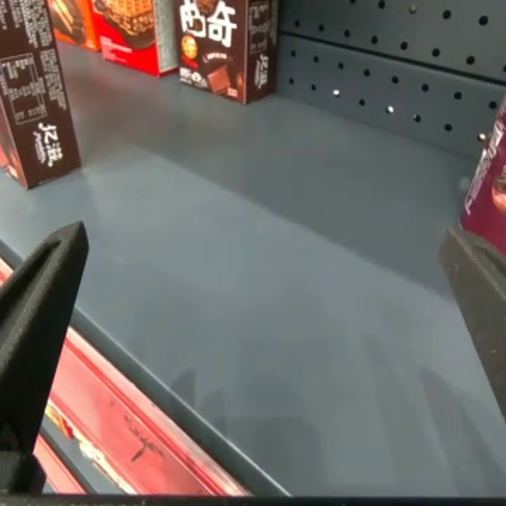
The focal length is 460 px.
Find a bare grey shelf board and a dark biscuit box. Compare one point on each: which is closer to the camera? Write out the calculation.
Bare grey shelf board: pixel (266, 211), depth ≈ 32.3 cm
Dark biscuit box: pixel (225, 27), depth ≈ 41.8 cm
Depths: 32.3 < 41.8
Closer: bare grey shelf board
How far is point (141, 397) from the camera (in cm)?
21.2
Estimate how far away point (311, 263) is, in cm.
28.5
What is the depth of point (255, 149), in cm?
38.8
